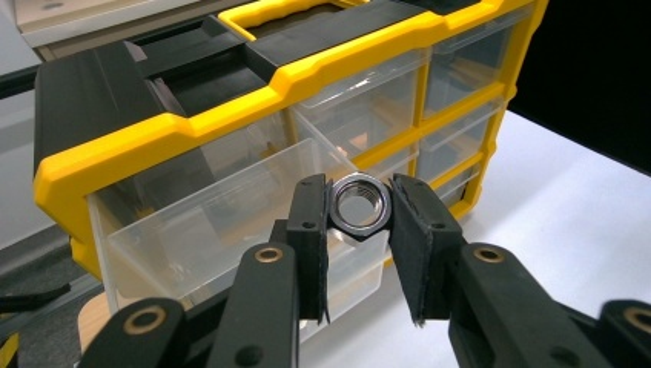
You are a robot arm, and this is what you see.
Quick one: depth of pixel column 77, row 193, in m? 0.156 metres
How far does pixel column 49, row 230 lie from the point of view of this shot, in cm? 133.8 centimetres
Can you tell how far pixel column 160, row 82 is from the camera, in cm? 20.8 centimetres
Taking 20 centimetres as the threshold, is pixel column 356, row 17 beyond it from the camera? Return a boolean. true
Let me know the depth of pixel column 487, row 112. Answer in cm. 34.9 centimetres
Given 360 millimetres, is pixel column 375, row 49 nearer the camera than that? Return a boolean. true
